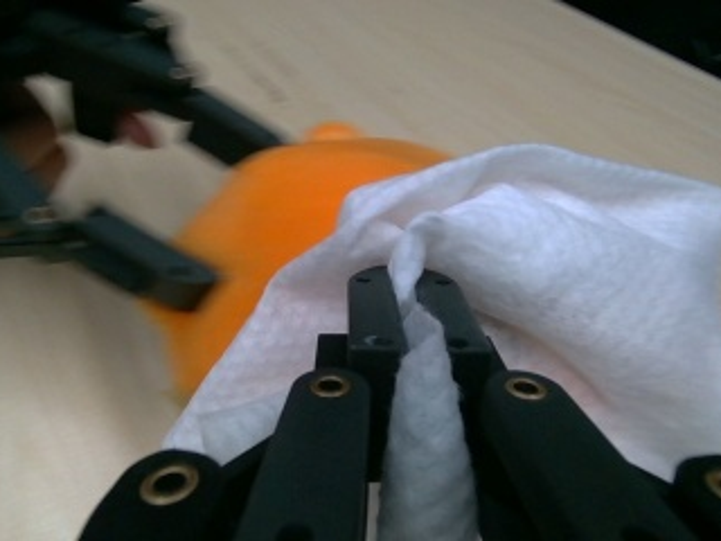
Input: Depth to the surface at (156, 57), please. Answer in m. A rough figure will do. Answer in JSON.
Output: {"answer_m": 0.16}
Input: Judging from the image, how far is the surface at (519, 273) from the crumpled white wipe at (568, 280), in m? A rough figure will do. Answer in JSON.
Output: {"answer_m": 0.01}
Input: What's the z-distance of the crumpled white wipe at (568, 280) from the camera, in m? A rough figure will do. Answer in JSON.
Output: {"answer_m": 0.10}
Input: Which sits further from the lens, the surface at (309, 388) or the surface at (661, 318)? Answer in JSON.
Output: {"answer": "surface at (661, 318)"}
Input: If you measured straight from the surface at (357, 73) to the surface at (661, 318) with a ruler, what would you get, in m? A rough figure will do. Answer in JSON.
Output: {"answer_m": 0.32}
Input: Tell me which of the surface at (519, 273) and the surface at (357, 73) is more distant from the lens. Answer in JSON.
Output: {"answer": "surface at (357, 73)"}
Input: closer to camera: the surface at (521, 48) or the surface at (519, 249)? Answer in JSON.
Output: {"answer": "surface at (519, 249)"}
Input: Distance between the surface at (521, 48) and the surface at (519, 249) please
Answer in m. A rough figure will do. Answer in JSON.
Output: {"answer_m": 0.39}
